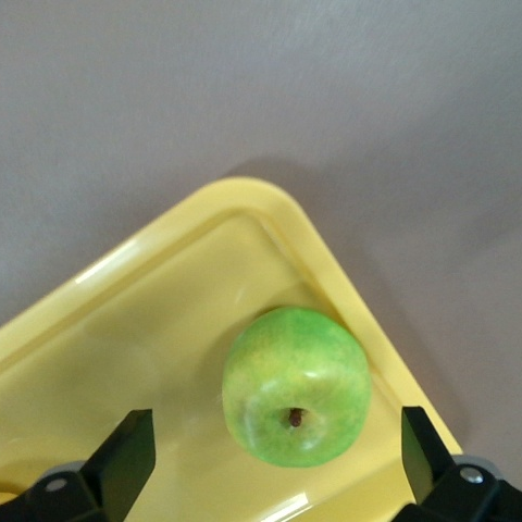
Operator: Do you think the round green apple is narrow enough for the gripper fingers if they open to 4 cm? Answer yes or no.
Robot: No
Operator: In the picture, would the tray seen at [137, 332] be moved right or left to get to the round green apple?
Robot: Right
